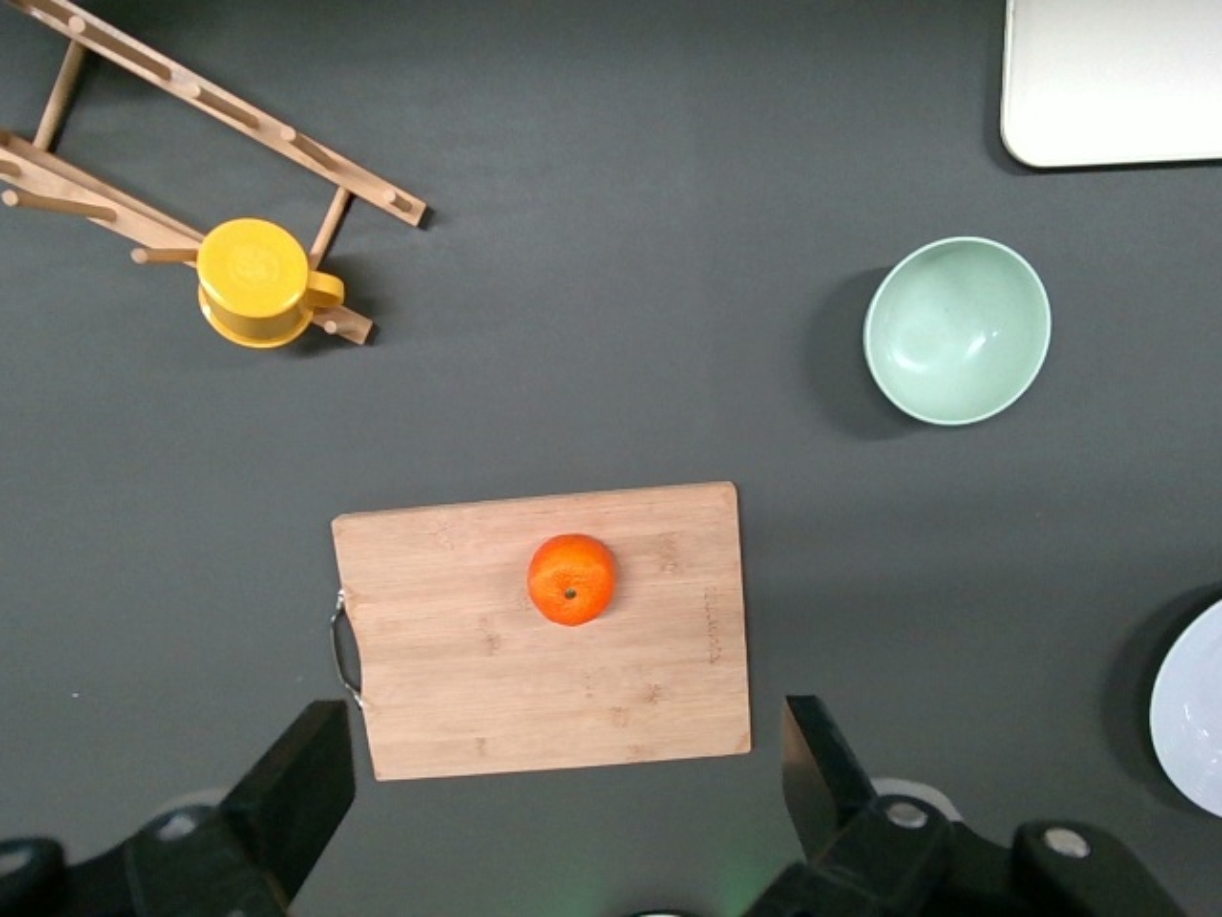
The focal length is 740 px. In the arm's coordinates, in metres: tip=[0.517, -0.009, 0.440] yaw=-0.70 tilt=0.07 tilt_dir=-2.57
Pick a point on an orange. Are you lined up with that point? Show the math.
Orange: pixel (569, 577)
Going straight down, the gripper lands at: (615, 459)
Gap right in the picture ≈ -0.035 m
Gap up in the picture ≈ -0.081 m
Picture right, in the arm's axes = (cos(yaw), sin(yaw)) = (cos(-0.70), sin(-0.70)) = (0.765, -0.644)
Picture up, in the arm's axes = (-sin(yaw), cos(yaw)) = (0.644, 0.765)
Move = gap right · picture right + gap up · picture up = -0.035 · (0.765, -0.644) + (-0.081) · (0.644, 0.765) = (-0.079, -0.039) m
New position = tip + move = (0.517, -0.009) + (-0.079, -0.039) = (0.438, -0.048) m
Distance to move = √((-0.079)² + (-0.039)²) = 0.088 m
Lined up (within 0.02 m)? 0.088 ≥ 0.02, so no
